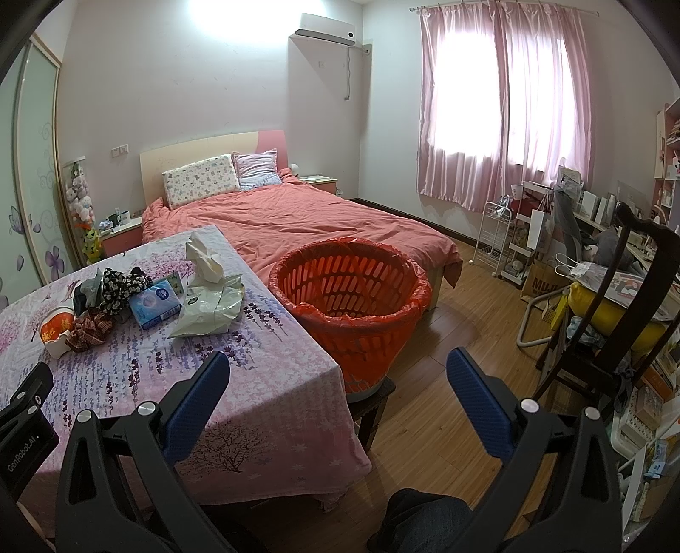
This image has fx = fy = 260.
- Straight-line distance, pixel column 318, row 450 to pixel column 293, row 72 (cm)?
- ~309.2 cm
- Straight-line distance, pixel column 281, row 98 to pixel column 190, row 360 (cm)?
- ~282.8 cm
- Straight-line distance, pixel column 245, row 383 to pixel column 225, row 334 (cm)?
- ~8.4 cm
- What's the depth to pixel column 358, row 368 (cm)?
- ~37.1 cm
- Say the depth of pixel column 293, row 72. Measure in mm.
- ~2146 mm
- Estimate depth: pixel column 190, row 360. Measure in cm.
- ~25.4 cm
